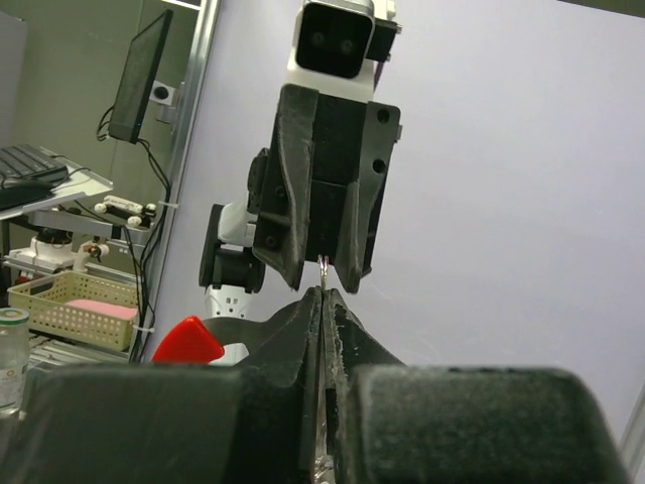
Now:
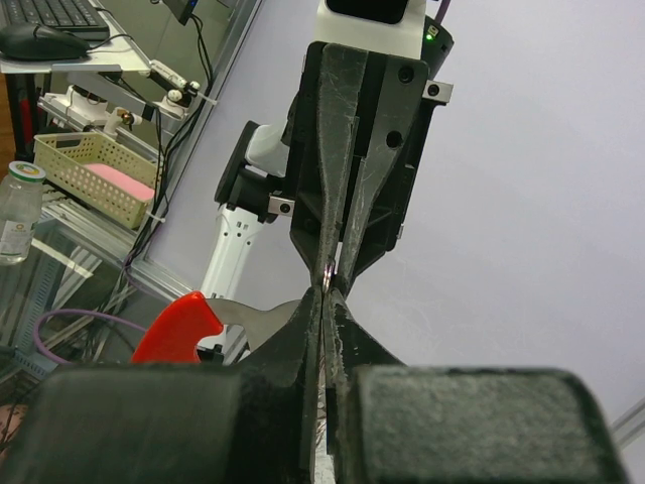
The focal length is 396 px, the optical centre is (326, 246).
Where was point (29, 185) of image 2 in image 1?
[14, 328]
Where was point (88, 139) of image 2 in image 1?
[60, 280]
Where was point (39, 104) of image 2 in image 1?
[5, 263]
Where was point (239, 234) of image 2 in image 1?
[231, 309]
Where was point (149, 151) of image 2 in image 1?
[122, 277]
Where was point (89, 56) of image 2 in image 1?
[54, 193]
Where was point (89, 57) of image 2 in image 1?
[54, 194]
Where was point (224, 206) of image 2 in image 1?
[210, 287]
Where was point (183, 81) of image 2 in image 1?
[140, 206]
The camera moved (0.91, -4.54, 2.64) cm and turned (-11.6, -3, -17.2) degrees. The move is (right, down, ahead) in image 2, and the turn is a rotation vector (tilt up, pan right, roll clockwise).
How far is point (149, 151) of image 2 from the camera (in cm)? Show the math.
In image 1: (122, 277)
Lens distortion: small
Without the rotation = (122, 277) rotated by (11.6, 3, 17.2) degrees = (156, 139)
Shift in y = 139 - 151 = -12 px
Pixels from centre = 139 - 246 = -107 px
Depth = (focal length * move down - pixels from centre * move ahead) / shift = (396 * (-4.54) - (-107) * 2.64) / (-12) = (-1797.84 - (-282.48)) / (-12) = -1515.36 / (-12) = 126.3 cm
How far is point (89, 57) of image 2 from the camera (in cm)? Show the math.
In image 1: (54, 194)
Lens distortion: small
Without the rotation = (54, 194) rotated by (11.6, 3, 17.2) degrees = (106, 34)
Shift in y = 34 - 57 = -23 px
Pixels from centre = 34 - 246 = -212 px
Depth = (focal length * move down - pixels from centre * move ahead) / shift = (396 * (-4.54) - (-212) * 2.64) / (-23) = (-1797.84 - (-559.68)) / (-23) = -1238.16 / (-23) = 53.8 cm
